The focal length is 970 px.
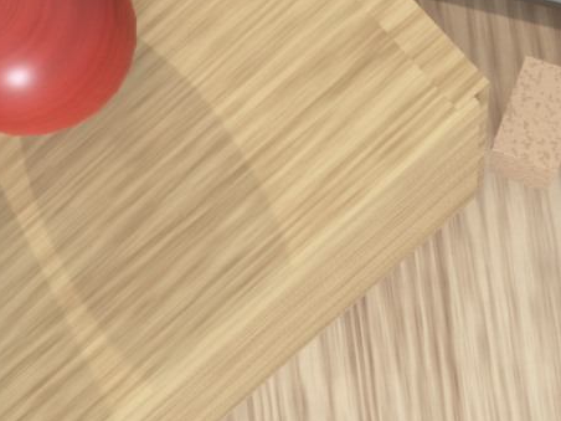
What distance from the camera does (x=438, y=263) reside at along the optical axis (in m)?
0.657

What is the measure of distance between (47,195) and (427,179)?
16.1cm

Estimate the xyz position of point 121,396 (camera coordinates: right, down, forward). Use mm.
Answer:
(-60, 70, 378)

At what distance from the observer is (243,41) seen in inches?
15.12

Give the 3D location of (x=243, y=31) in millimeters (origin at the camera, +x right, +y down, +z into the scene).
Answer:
(-14, -70, 384)

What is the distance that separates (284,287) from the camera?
0.396m

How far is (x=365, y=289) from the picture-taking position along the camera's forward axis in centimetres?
64.0

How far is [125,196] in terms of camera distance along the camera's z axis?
1.268 ft

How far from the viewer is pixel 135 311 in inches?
15.00

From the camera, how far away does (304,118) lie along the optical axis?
37.6 centimetres

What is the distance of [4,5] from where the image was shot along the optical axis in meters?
0.325
